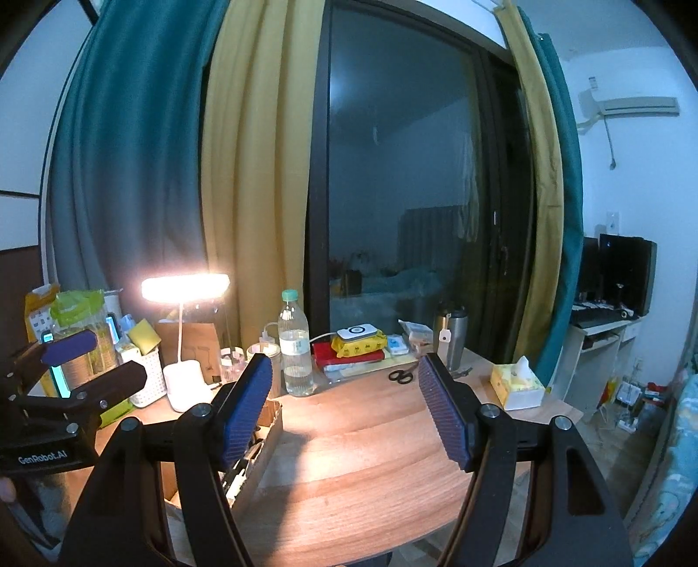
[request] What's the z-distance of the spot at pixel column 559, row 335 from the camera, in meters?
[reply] 0.828 m
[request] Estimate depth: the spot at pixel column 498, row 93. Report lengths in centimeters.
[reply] 91.1 cm
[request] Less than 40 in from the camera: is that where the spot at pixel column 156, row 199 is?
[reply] yep
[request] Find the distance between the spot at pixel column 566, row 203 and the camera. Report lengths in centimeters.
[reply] 79.7 cm
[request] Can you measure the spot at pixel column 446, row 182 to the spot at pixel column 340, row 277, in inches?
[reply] 24.3 in
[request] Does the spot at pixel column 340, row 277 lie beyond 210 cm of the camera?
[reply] nope
